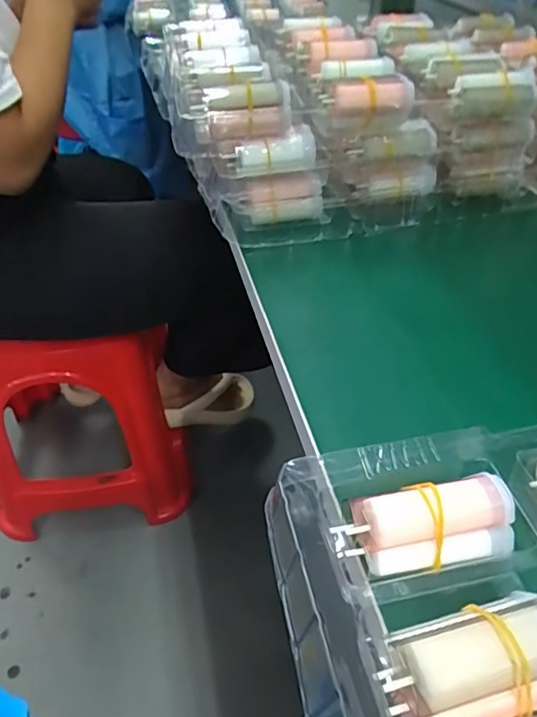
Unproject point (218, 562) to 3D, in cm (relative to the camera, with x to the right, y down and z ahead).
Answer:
(-9.1, 37.6, 98.2)

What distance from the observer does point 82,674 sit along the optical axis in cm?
85.9

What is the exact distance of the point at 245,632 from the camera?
90.8 cm

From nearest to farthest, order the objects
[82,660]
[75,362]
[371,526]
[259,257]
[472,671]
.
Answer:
[472,671] < [371,526] < [259,257] < [75,362] < [82,660]

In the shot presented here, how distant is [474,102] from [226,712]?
890mm

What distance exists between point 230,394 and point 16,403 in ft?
1.49

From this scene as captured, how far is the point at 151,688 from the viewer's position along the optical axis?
33.58 inches

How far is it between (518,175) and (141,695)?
0.90 m

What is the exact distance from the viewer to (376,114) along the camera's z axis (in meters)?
0.42

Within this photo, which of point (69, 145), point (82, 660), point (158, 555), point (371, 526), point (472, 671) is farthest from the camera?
point (69, 145)

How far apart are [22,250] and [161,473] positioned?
0.48 meters

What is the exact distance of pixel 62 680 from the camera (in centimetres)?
84.9

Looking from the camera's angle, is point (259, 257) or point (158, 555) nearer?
point (259, 257)

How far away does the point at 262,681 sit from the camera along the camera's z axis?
85.4cm

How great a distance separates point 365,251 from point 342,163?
0.08m

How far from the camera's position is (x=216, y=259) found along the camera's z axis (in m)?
0.83

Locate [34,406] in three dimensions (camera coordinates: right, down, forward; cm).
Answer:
(-50.6, 10.4, 115.0)

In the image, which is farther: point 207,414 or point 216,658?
point 207,414

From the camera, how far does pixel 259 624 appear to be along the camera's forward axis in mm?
915

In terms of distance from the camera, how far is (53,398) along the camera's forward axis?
1.19 meters

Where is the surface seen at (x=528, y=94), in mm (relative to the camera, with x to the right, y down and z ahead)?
(211, -214, 433)

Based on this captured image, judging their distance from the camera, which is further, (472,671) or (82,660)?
(82,660)
